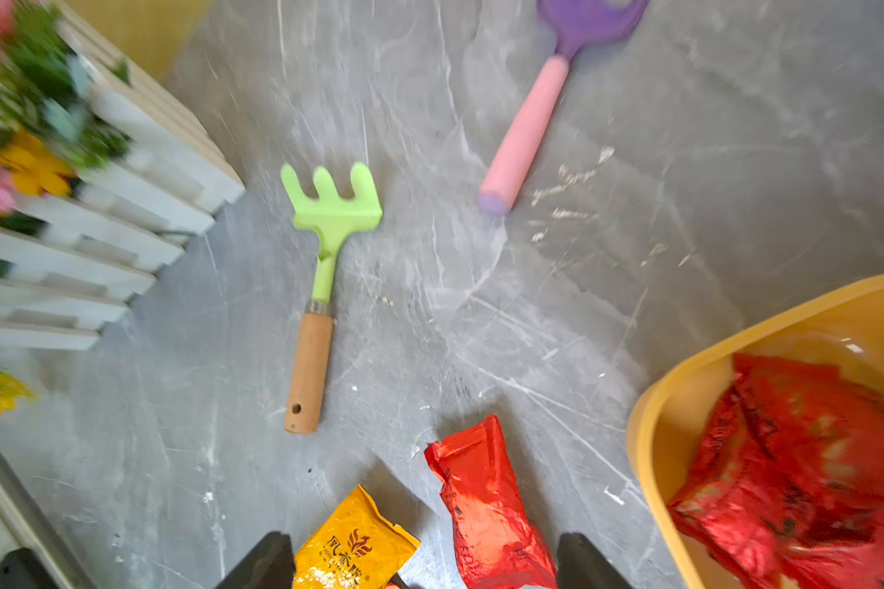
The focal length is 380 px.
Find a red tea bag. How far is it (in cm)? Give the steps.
Pixel: (501, 551)
Edges: (453, 529), (522, 503)
Apparent span = sqrt((522 - 453)^2 + (529 - 503)^2) = 74 px
Physical span: about 4.3 cm
Distance from the camera = focal length * physical span / apparent span = 380 * 4.3 / 74 = 22.1 cm
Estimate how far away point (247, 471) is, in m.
0.291
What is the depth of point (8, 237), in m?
0.226
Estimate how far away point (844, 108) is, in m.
0.230
